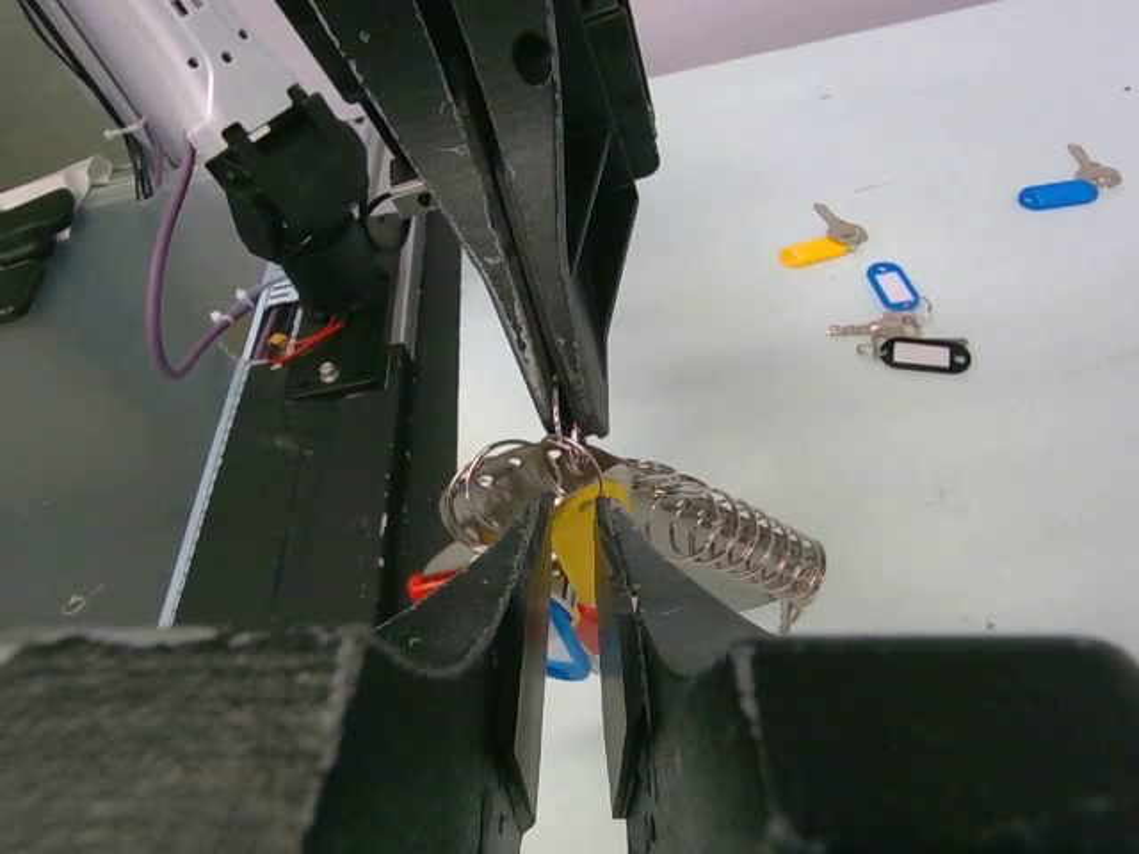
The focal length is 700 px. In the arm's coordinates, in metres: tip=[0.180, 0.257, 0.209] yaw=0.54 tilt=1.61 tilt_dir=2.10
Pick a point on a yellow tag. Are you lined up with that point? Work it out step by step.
Yellow tag: at (575, 516)
Going straight down, the gripper lands at: (580, 541)
Gap right in the image ≈ -0.001 m
Gap up in the image ≈ 0.004 m
Image right, in the arm's axes = (cos(yaw), sin(yaw)) = (cos(0.54), sin(0.54)) = (0.858, 0.514)
Image up, in the arm's axes = (-sin(yaw), cos(yaw)) = (-0.514, 0.858)
Move = gap right · image right + gap up · image up = -0.001 · (0.858, 0.514) + 0.004 · (-0.514, 0.858) = (-0.003, 0.003) m
Target = tip + move = (0.180, 0.257) + (-0.003, 0.003) = (0.177, 0.260) m
Length of the move = √((-0.003)² + 0.003²) = 0.004 m
Lined up (within 0.02 m)? 0.004 < 0.02, so yes
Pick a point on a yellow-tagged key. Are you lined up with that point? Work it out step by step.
Yellow-tagged key: at (815, 249)
Going straight down, the gripper lands at: (580, 541)
Gap right in the image ≈ 0.138 m
Gap up in the image ≈ 0.322 m
Image right, in the arm's axes = (cos(yaw), sin(yaw)) = (cos(0.54), sin(0.54)) = (0.858, 0.514)
Image up, in the arm's axes = (-sin(yaw), cos(yaw)) = (-0.514, 0.858)
Move = gap right · image right + gap up · image up = 0.138 · (0.858, 0.514) + 0.322 · (-0.514, 0.858) = (-0.047, 0.347) m
Target = tip + move = (0.180, 0.257) + (-0.047, 0.347) = (0.133, 0.604) m
Length of the move = √((-0.047)² + 0.347²) = 0.350 m
Lined up (within 0.02 m)? 0.350 ≥ 0.02, so no
